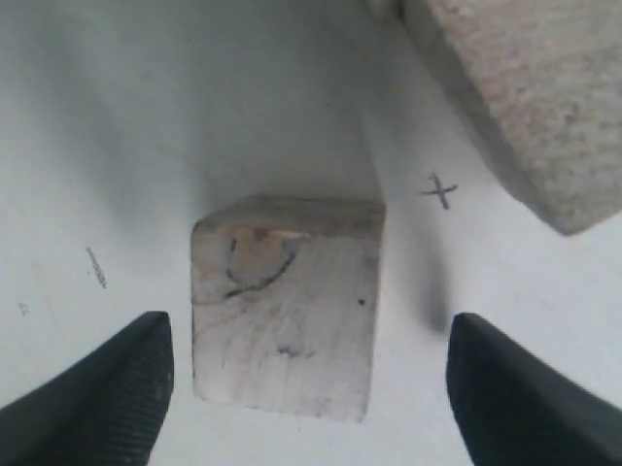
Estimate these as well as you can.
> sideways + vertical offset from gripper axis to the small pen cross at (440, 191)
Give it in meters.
right: 0.035 meters and up: 0.034 meters
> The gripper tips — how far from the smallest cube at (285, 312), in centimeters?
2.5 centimeters
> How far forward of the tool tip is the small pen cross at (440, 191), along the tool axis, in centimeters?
1.7 centimeters
